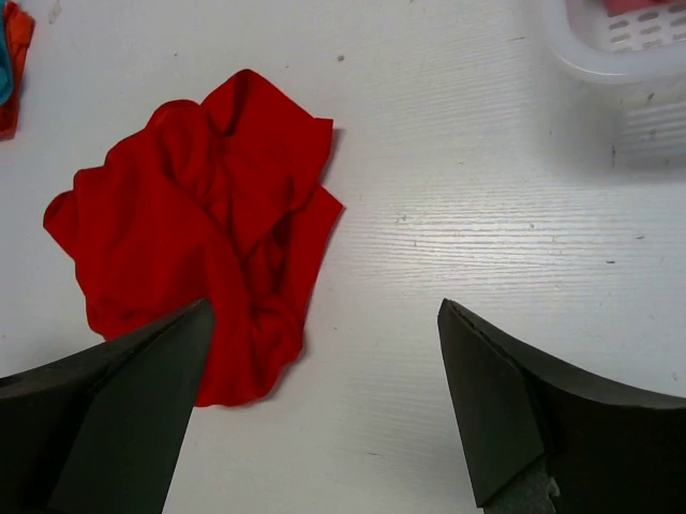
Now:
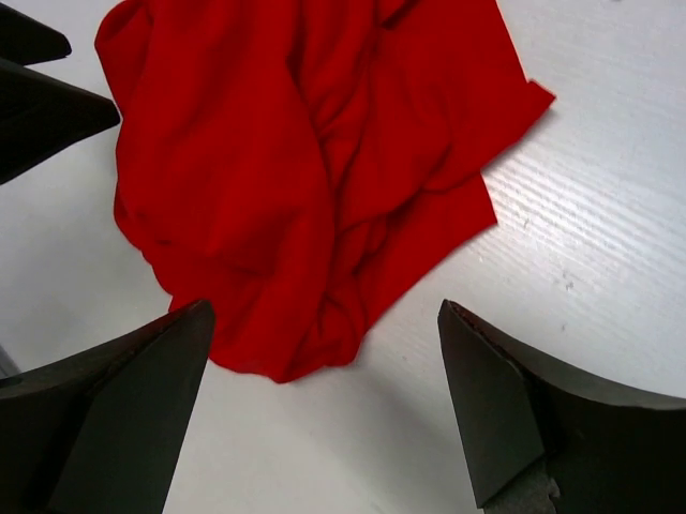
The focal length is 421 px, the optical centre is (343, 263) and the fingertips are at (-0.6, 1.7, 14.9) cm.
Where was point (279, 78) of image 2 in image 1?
[161, 182]
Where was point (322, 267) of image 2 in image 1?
[238, 282]
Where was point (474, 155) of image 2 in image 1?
[307, 174]
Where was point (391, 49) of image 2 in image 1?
[234, 145]
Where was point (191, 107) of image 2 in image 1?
[115, 225]
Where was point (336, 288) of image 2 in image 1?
[260, 300]
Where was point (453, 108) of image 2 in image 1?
[284, 156]
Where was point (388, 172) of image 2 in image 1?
[257, 208]
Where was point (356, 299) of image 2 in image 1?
[282, 304]
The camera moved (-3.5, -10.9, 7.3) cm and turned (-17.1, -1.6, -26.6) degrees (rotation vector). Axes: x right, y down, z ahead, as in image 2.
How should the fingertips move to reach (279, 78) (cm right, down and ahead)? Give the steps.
In image 1: (161, 182)
Lens distortion: small
Corrected for the turn = (161, 182) rotated by (17.1, 1.6, 26.6) degrees = (244, -39)
Shift in y = -39 − 78 = -117 px
Pixels from centre = -39 − 263 = -302 px
Depth = (focal length × move down − pixels from centre × move ahead) ÷ shift = (421 × (-10.9) − (-302) × 7.3) ÷ (-117) = (-4588.9 − (-2204.6)) ÷ (-117) = -2384.3 ÷ (-117) = 20.4 cm
Right of the camera = (x − centre x) × depth ÷ focal length = (279 − 343) × 20.4 ÷ 421 = -3.1 cm
Down from the camera = (y − centre y) × depth ÷ focal length = (78 − 263) × 20.4 ÷ 421 = -9.0 cm
Offset = (right, down, depth) − fingertips = (-3.1, -9.0, 20.4) − (-0.6, 1.7, 14.9) = (-2.5, -10.7, 5.5) cm
Between the fingers? no
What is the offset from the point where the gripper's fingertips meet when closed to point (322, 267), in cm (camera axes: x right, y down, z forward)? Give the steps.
In image 1: (238, 282)
Lens distortion: small
Corrected for the turn = (238, 282) rotated by (17.1, 1.6, 26.6) degrees = (278, 109)
Shift in y = 109 − 267 = -158 px
Pixels from centre = 109 − 263 = -154 px
Depth = (focal length × move down − pixels from centre × move ahead) ÷ shift = (421 × (-10.9) − (-154) × 7.3) ÷ (-158) = (-4588.9 − (-1124.2)) ÷ (-158) = -3464.7 ÷ (-158) = 21.9 cm
Right of the camera = (x − centre x) × depth ÷ focal length = (322 − 343) × 21.9 ÷ 421 = -1.1 cm
Down from the camera = (y − centre y) × depth ÷ focal length = (267 − 263) × 21.9 ÷ 421 = 0.2 cm
Offset = (right, down, depth) − fingertips = (-1.1, 0.2, 21.9) − (-0.6, 1.7, 14.9) = (-0.5, -1.5, 7.0) cm
Between the fingers? no
